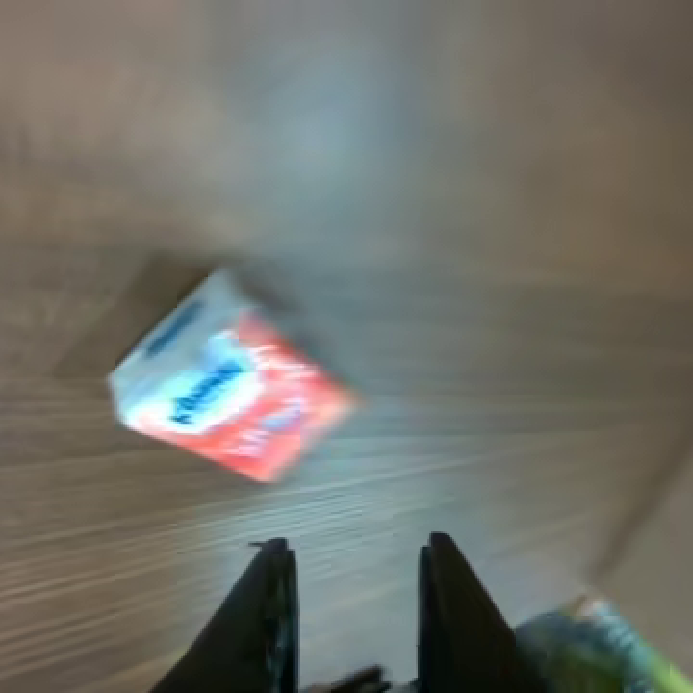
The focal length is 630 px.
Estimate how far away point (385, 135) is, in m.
0.22
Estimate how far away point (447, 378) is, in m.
0.32
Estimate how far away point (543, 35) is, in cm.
23.5
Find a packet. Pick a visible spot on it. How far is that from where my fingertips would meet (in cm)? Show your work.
Where the fingertips would meet: at (357, 568), depth ≈ 9.5 cm
Packet: at (218, 391), depth ≈ 19.2 cm
Ahead = object depth - fingertip depth = 19.2 - 9.5 = 9.7 cm
Right of the fingertips ≈ -4.4 cm
Down from the fingertips ≈ -2.0 cm
Total distance = √(ahead² + right² + down²) = √(9.7² + (-4.4)² + (-2.0)²) = 10.8 cm
